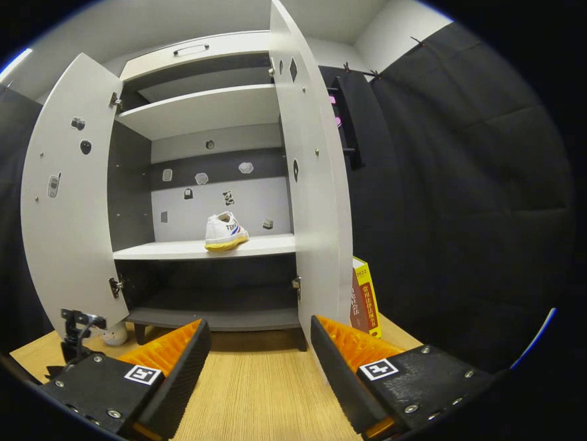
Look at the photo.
Point x=357, y=179 is at a depth of 38.5 in.
From the viewpoint of this photo, point x=99, y=258 is 13.7 in away.
The camera sees the cabinet near x=201, y=175 at a depth of 27.9 in.
Between point x=229, y=228 and the cabinet near x=201, y=175, the distance is 15.4 in.
